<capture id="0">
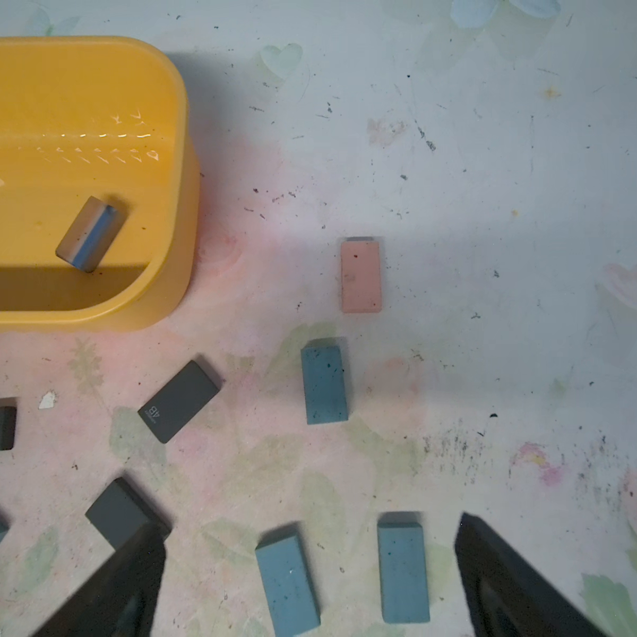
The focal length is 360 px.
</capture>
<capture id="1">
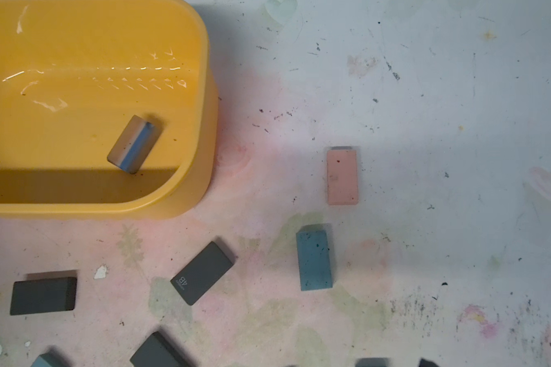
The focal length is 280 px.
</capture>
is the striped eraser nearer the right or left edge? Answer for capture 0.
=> left
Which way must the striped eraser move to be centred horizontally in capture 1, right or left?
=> right
